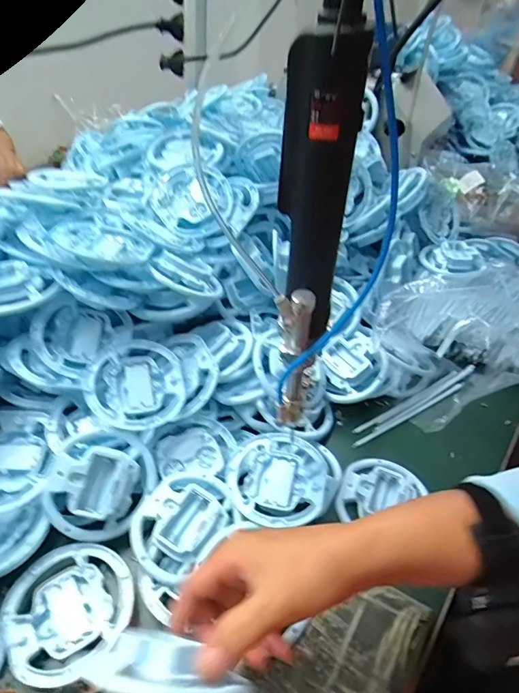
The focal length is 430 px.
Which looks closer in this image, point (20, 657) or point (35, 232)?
point (20, 657)

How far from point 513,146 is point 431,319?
0.911 meters

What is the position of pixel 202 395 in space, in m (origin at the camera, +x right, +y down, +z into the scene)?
(-0.062, 0.053, 0.465)

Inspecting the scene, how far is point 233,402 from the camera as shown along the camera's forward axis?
19.60 inches

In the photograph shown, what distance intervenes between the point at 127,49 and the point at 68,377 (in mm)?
893

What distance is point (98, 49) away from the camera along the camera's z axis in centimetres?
100.3

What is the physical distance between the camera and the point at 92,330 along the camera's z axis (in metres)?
0.495

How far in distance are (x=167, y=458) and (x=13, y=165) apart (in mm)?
1024

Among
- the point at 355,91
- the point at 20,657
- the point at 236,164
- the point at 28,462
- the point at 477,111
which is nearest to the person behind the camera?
the point at 355,91

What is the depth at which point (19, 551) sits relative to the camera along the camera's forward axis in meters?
0.388

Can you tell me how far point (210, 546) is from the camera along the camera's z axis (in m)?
0.393

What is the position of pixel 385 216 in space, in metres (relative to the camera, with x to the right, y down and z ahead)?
(0.202, -0.209, 0.686)

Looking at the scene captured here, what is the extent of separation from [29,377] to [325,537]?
1.085 ft

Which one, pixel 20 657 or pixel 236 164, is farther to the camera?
pixel 236 164

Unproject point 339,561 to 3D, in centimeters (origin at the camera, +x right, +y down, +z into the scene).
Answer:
(5.0, 13.4, 26.7)

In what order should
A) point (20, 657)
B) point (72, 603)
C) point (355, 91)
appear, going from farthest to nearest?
point (72, 603) > point (20, 657) > point (355, 91)

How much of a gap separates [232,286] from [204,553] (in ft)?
1.041

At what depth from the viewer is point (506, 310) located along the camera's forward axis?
0.613 metres

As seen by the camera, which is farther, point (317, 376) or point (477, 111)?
point (477, 111)

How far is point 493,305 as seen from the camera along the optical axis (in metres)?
0.608

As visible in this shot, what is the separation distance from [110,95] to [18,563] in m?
1.069

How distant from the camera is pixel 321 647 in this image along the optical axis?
34.8cm

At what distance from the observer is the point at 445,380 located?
1.982 ft
